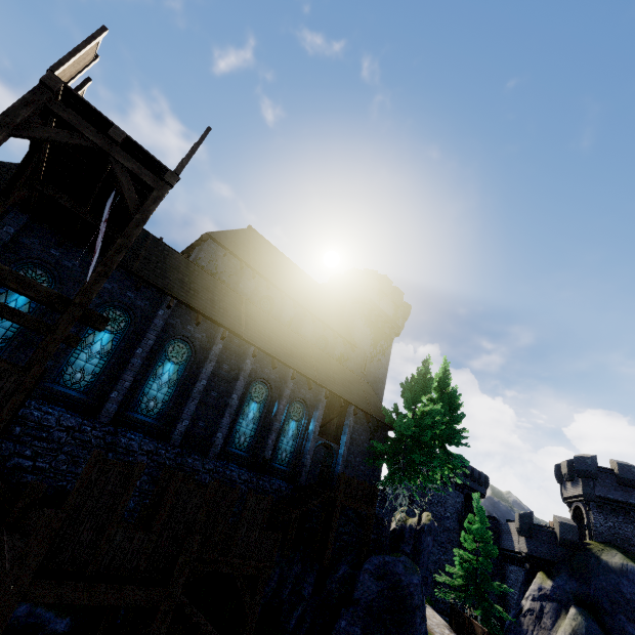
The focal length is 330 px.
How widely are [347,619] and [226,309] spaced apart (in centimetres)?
1644

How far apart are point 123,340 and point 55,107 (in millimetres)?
8902

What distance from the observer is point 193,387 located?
50.3ft

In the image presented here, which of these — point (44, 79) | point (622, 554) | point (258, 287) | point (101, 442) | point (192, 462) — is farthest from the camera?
point (622, 554)

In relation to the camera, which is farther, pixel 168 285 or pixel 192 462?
pixel 168 285

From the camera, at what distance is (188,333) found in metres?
15.9

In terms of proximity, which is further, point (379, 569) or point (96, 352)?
point (379, 569)

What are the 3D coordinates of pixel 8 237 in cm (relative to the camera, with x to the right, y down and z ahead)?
(-1091, -283, 1154)

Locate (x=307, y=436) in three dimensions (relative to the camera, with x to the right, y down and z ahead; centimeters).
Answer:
(-57, 728, 1982)

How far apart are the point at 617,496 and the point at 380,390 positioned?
21.8 meters

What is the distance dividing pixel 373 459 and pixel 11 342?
65.4 feet

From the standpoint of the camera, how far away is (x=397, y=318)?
34261mm

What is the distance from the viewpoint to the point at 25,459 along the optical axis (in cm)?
1053

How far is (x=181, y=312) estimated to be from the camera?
1583 cm

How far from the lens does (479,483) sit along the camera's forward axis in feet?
159

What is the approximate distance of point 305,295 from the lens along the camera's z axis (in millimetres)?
27098

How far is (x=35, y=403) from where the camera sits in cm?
1142

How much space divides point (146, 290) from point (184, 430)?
6.57m

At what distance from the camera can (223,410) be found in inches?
643

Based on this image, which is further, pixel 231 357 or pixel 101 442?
pixel 231 357

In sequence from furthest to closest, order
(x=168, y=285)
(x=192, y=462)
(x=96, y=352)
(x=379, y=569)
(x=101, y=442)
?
(x=379, y=569)
(x=168, y=285)
(x=192, y=462)
(x=96, y=352)
(x=101, y=442)

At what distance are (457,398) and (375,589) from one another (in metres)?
15.8

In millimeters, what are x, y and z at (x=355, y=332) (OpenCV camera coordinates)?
(3537, 1396, 29936)
